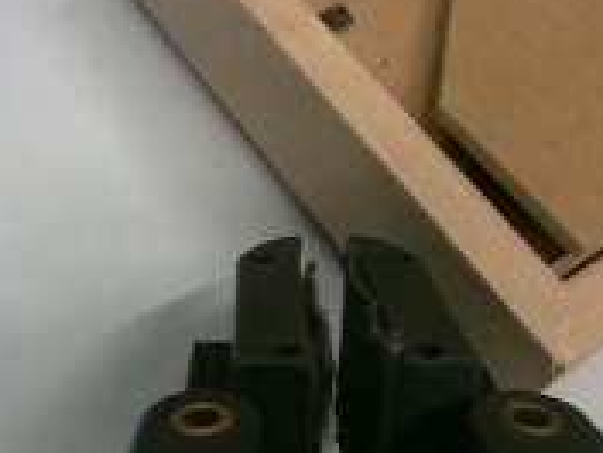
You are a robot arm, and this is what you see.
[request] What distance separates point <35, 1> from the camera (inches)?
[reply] 6.0 inches
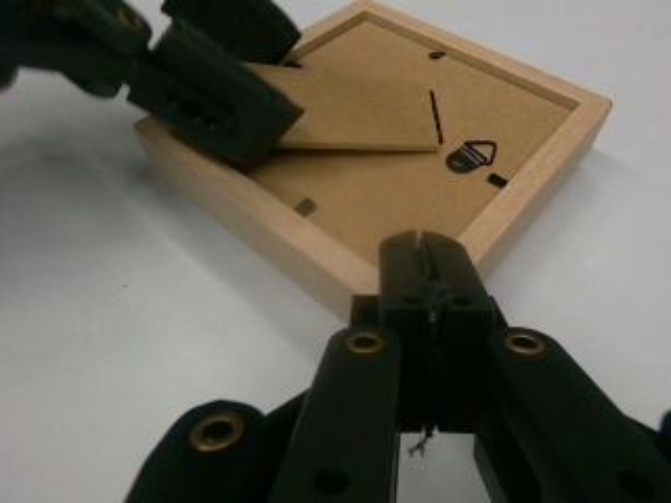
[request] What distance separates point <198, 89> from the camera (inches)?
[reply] 4.8 inches
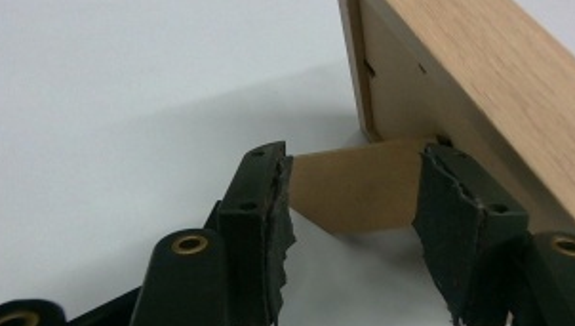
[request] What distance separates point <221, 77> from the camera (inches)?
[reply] 9.6 inches
